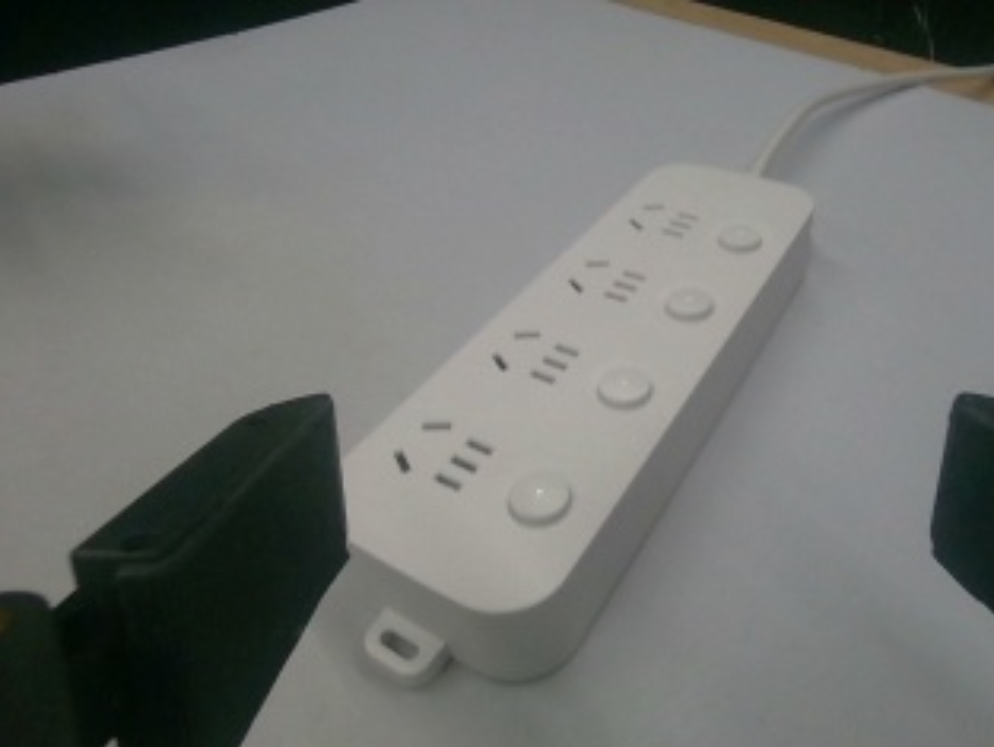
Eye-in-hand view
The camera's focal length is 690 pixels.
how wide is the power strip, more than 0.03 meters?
yep
